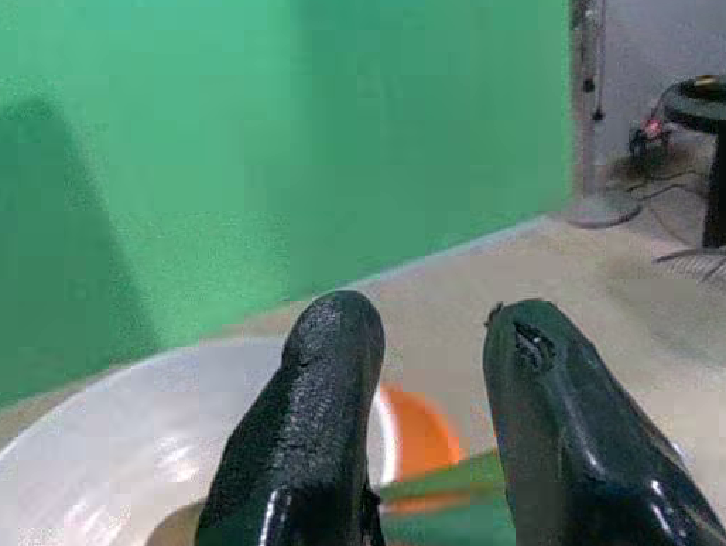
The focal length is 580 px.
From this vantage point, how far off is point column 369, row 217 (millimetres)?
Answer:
458 millimetres
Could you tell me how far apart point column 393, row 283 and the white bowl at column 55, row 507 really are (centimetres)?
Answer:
28.2 centimetres
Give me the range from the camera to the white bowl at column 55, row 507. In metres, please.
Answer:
0.238 metres
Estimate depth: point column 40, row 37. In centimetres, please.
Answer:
33.9 centimetres
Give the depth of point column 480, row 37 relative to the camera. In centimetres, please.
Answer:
43.9 centimetres
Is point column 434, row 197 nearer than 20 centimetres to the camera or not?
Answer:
No
